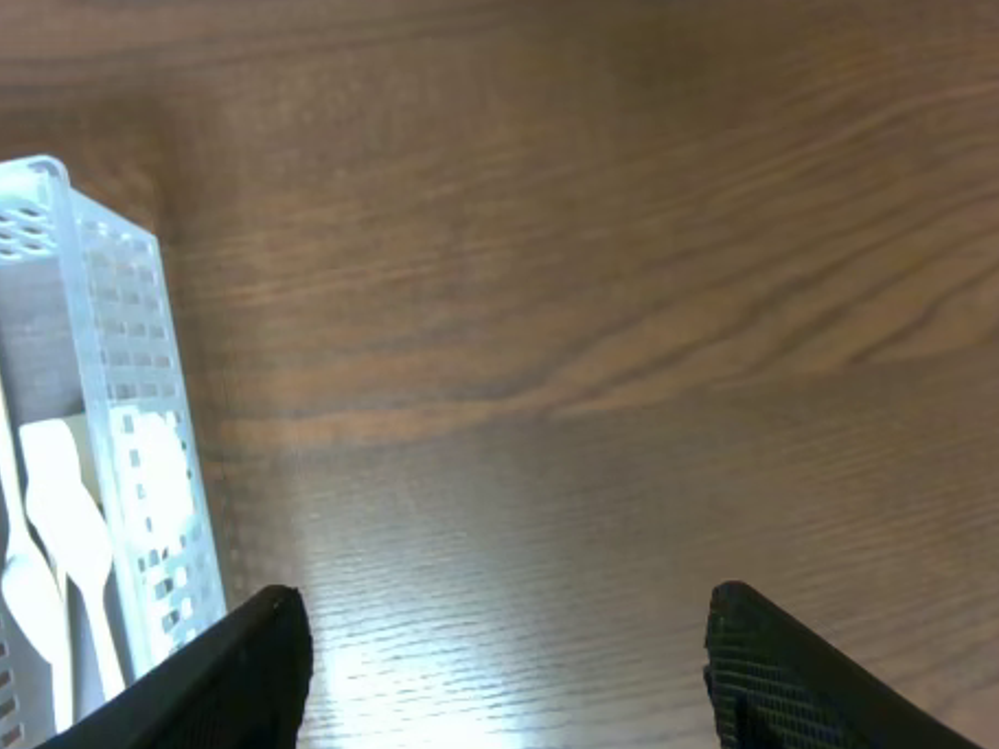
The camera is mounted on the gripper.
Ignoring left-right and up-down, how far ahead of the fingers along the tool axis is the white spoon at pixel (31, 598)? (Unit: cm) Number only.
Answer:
19.0
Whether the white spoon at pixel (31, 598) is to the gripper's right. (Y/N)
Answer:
N
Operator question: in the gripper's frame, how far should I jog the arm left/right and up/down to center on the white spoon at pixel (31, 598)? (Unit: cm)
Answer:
left: 22.3, down: 16.4
